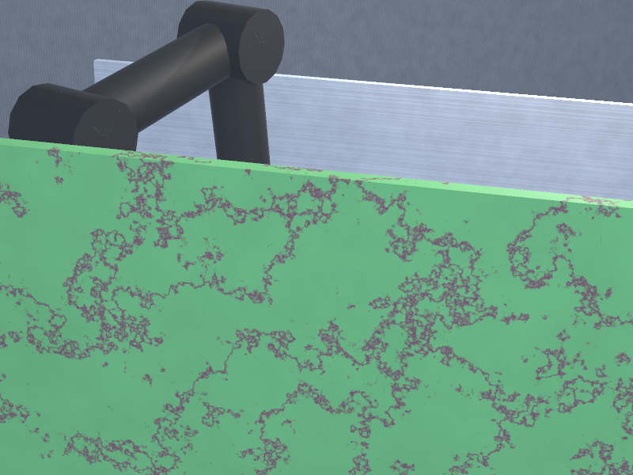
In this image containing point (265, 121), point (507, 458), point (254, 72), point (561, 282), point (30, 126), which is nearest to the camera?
point (561, 282)

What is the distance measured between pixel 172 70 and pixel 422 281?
0.530 m

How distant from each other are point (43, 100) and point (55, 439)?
399 millimetres

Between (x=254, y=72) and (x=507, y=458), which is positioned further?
(x=254, y=72)

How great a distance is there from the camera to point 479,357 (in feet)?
2.667

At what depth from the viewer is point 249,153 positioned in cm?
134.1

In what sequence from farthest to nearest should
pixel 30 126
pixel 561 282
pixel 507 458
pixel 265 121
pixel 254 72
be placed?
pixel 265 121 > pixel 254 72 > pixel 30 126 > pixel 507 458 > pixel 561 282

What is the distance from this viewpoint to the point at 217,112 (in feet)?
4.322

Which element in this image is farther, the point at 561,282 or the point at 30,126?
the point at 30,126

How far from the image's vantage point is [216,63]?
1221mm

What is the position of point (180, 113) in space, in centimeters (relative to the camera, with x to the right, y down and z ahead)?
(-28.5, -25.9, 189.3)

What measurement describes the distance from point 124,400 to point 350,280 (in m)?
0.271

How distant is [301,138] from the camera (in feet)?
6.116

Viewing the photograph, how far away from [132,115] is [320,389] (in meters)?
0.440

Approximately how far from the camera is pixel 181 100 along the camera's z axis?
3.901 ft

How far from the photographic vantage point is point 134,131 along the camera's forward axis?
43.54 inches

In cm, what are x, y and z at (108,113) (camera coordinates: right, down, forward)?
(-24.5, -14.5, 106.3)

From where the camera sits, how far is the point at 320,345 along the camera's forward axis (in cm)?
83.9

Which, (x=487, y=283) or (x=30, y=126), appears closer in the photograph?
(x=487, y=283)

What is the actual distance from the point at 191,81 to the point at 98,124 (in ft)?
0.580

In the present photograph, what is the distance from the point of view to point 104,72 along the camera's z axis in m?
1.891

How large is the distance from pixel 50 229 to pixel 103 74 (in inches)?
43.90

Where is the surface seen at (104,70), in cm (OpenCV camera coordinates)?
(-44.1, -34.9, 188.9)
